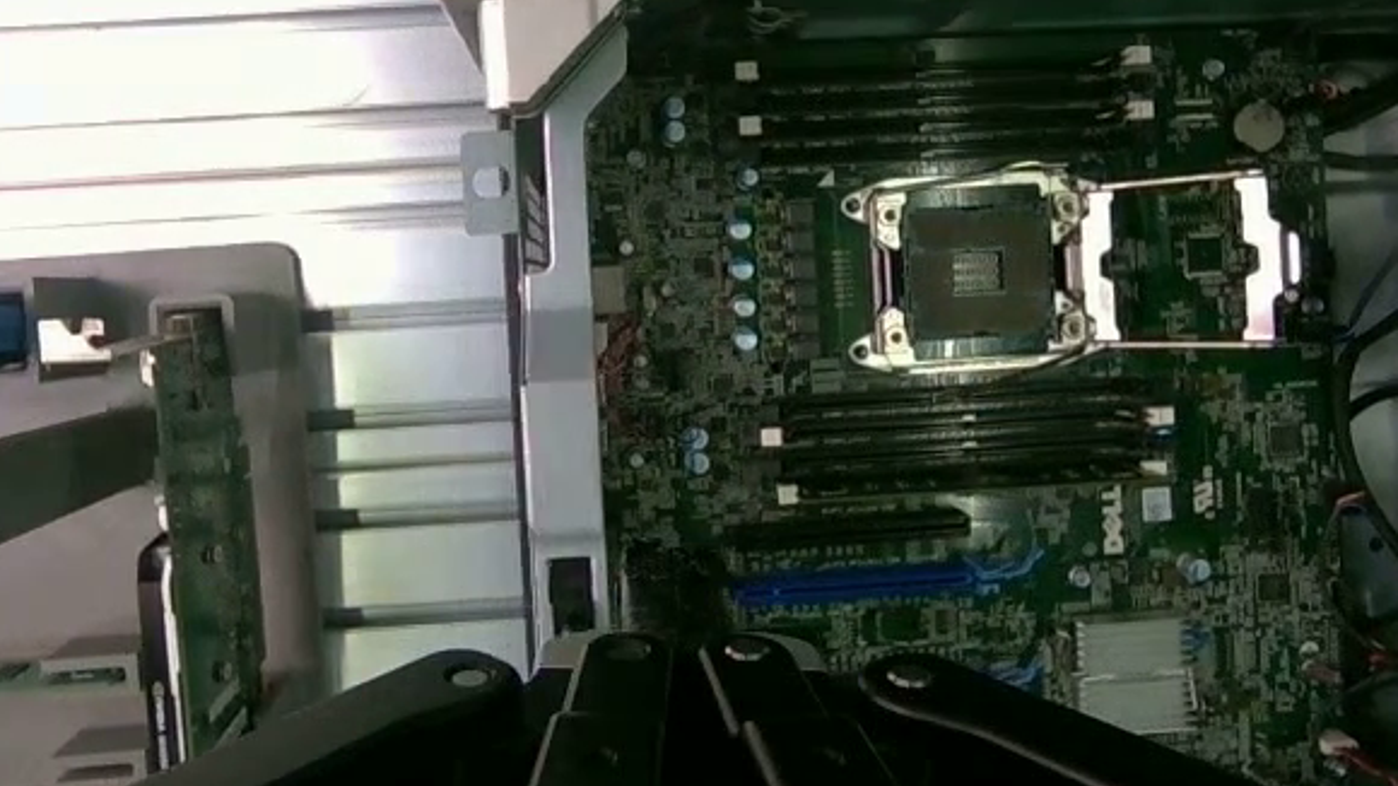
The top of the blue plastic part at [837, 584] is 3.2 cm above the table.
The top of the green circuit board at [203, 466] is 8.2 cm above the table.
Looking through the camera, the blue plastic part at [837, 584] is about 36.2 cm away.
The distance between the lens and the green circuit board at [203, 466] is 31.6 cm.
